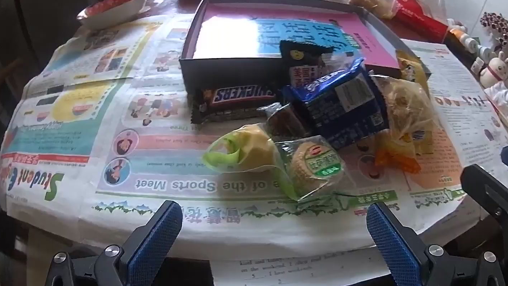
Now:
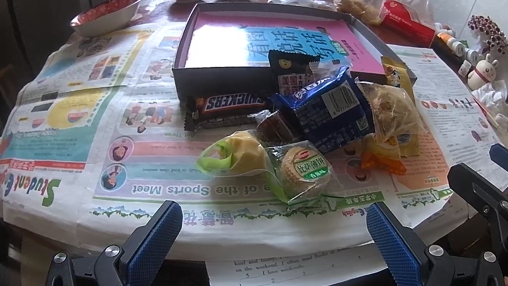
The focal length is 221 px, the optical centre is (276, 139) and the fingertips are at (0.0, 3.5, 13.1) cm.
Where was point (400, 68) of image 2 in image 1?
[415, 62]
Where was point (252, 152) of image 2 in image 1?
[262, 146]
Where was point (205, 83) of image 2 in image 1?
[213, 74]
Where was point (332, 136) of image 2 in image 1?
[345, 131]
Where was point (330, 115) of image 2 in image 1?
[344, 109]
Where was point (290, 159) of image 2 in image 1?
[301, 155]
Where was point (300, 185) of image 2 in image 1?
[311, 183]
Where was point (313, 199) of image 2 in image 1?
[324, 198]
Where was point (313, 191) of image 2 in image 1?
[325, 189]
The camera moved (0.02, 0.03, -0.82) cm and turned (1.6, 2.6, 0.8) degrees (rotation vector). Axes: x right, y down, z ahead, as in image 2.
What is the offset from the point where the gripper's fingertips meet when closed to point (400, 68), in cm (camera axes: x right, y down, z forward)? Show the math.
Same point in image 1: (415, 62)
Lens distortion: too large to triangulate
Estimated depth ~ 22.2 cm
Right of the camera ~ 14.6 cm
Down from the camera ~ -8.3 cm
Offset = (right, down, depth) - fingertips = (14.6, -8.3, 22.2) - (0.0, 3.5, 13.1) = (14.6, -11.8, 9.1) cm
Is that point where the fingertips would close? no
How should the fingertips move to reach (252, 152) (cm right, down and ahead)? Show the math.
Same point in image 1: (262, 146)
Lens distortion: small
Without the rotation = (262, 146) rotated by (-1.6, -2.6, -0.8) degrees = (252, 152)
Disparity in x = 252 - 252 = 0 px, too small to triangulate
Estimated depth ~ 15.1 cm
Right of the camera = (x - centre x) * depth / focal length = (252 - 276) * 15.1 / 221 = -1.6 cm
Down from the camera = (y - centre y) * depth / focal length = (152 - 139) * 15.1 / 221 = 0.9 cm
Offset = (right, down, depth) - fingertips = (-1.6, 0.9, 15.1) - (0.0, 3.5, 13.1) = (-1.6, -2.6, 2.0) cm
Is that point where the fingertips would close? no
